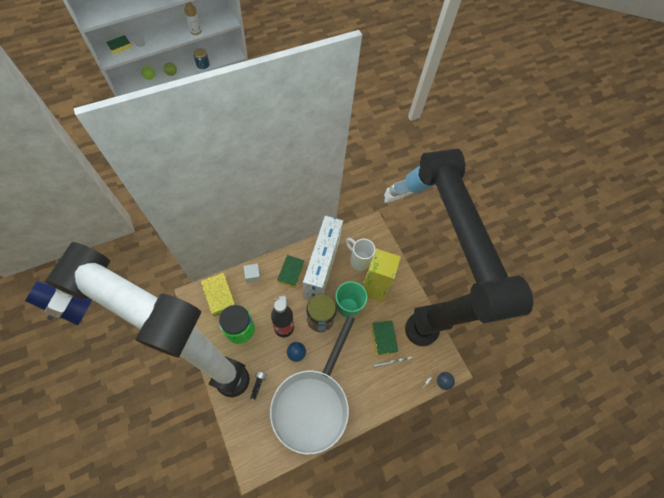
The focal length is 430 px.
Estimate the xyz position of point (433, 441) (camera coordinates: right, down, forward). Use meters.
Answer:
(0.458, 0.868, 1.938)

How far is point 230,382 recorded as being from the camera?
3.592ft

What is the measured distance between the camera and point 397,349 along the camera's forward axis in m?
1.25

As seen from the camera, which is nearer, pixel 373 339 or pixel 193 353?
pixel 193 353

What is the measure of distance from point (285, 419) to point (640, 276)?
2.17 meters

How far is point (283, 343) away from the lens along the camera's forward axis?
4.194 ft

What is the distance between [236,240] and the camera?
1839 millimetres

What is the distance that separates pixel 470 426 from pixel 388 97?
77.73 inches

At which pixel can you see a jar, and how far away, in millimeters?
(320, 313), 1197 millimeters

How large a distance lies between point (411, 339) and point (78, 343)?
63.74 inches

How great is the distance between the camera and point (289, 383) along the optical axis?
118.6 cm

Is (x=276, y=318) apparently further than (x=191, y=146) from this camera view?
No

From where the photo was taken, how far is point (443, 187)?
98.2cm

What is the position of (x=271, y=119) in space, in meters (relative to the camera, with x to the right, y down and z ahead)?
(-0.179, -0.385, 1.284)

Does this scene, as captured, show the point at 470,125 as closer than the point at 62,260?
No

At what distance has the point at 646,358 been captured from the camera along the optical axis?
2.15m

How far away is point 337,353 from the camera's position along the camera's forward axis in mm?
1151

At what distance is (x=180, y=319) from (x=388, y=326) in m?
0.75

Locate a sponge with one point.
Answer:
[290, 271]

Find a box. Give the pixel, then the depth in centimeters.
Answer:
(381, 275), 116.3 centimeters
